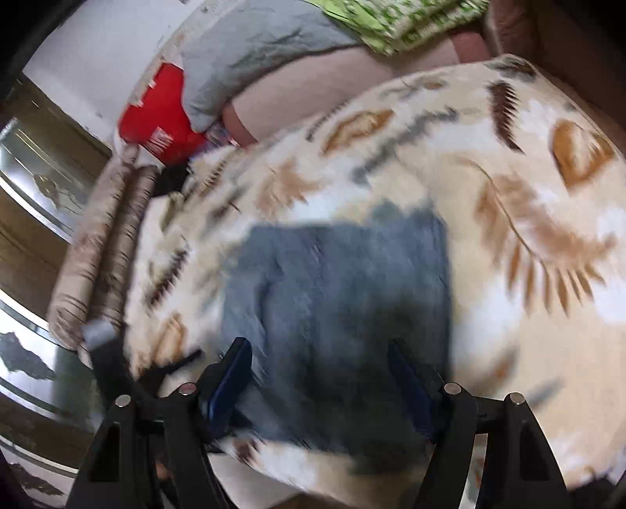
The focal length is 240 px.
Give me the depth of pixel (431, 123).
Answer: Roughly 252 millimeters.
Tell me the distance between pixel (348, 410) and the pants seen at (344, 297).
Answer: The distance is about 86 millimeters.
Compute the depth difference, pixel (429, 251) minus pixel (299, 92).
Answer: -310 millimeters, approximately.
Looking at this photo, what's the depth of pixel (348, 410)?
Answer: Somewhere near 150 millimeters.
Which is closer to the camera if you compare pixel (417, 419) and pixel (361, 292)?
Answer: Pretty sure it's pixel (417, 419).
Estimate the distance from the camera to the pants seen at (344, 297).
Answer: About 185 millimeters from the camera.
